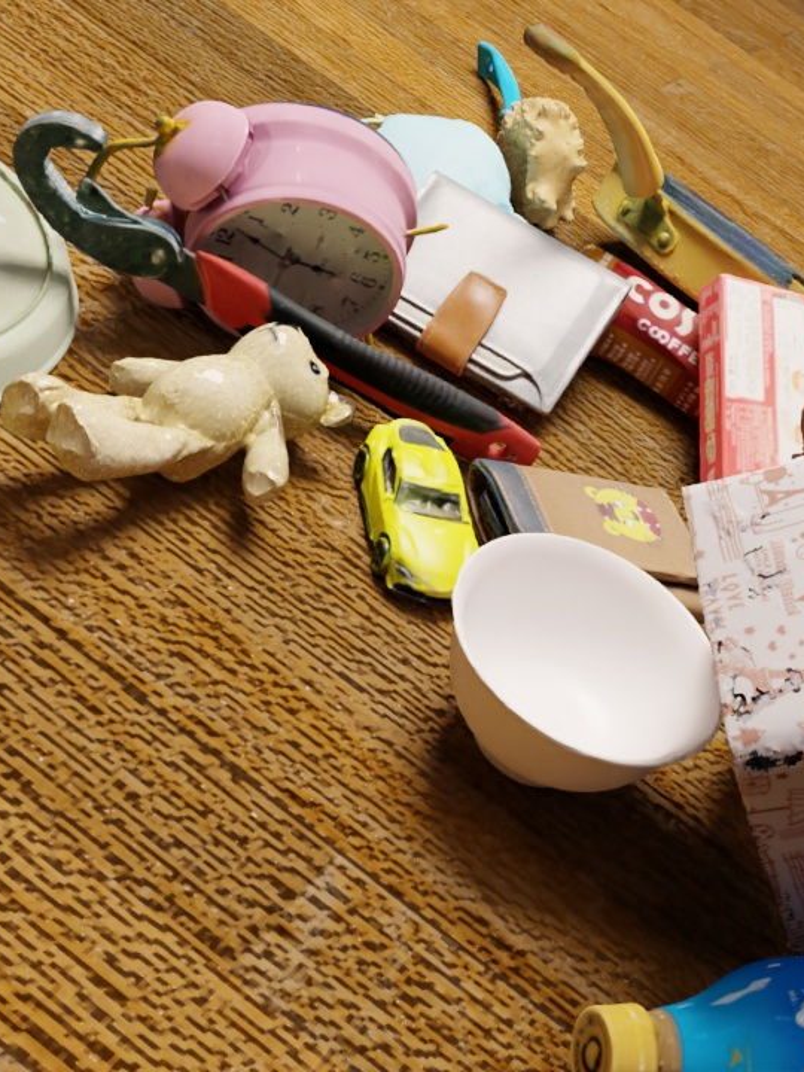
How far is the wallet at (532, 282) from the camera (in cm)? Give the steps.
Endpoints: (418, 194), (615, 313)
True size ~ 12.6 cm
Apparent size = sqrt((615 - 418)**2 + (313 - 194)**2) = 230 px
Focal length ~ 1370 px
Depth = focal length * true size / apparent size = 1370 * 12.6 / 230 = 75.1 cm
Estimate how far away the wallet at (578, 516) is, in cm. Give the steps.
Endpoints: (467, 478), (694, 561)
True size ~ 11.7 cm
Apparent size = sqrt((694 - 467)**2 + (561 - 478)**2) = 242 px
Depth = focal length * true size / apparent size = 1370 * 11.7 / 242 = 66.2 cm
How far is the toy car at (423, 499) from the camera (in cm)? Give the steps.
Endpoints: (398, 418), (438, 602)
True size ~ 8.6 cm
Apparent size = sqrt((438 - 398)**2 + (602 - 418)**2) = 188 px
Depth = focal length * true size / apparent size = 1370 * 8.6 / 188 = 62.7 cm
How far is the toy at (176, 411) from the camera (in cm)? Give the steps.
Endpoints: (8, 431), (326, 364)
True size ~ 13.5 cm
Apparent size = sqrt((326 - 8)**2 + (431 - 364)**2) = 325 px
Depth = focal length * true size / apparent size = 1370 * 13.5 / 325 = 56.9 cm
